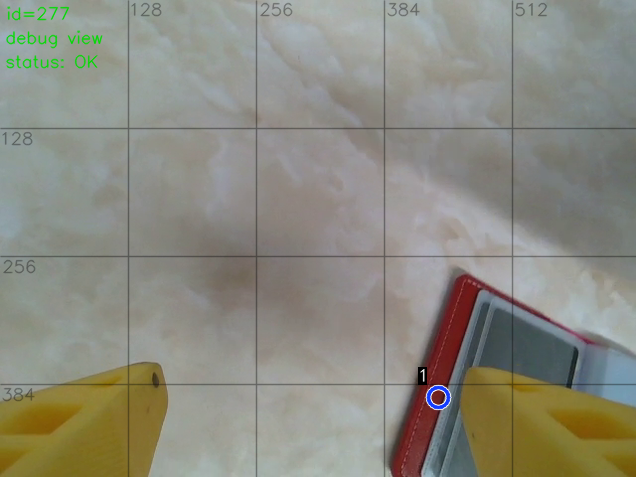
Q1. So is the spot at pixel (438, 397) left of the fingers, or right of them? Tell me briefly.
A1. Right for the spot at pixel (438, 397).

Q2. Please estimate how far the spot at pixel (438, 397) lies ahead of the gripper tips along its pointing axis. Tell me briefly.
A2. Approx. 67 mm.

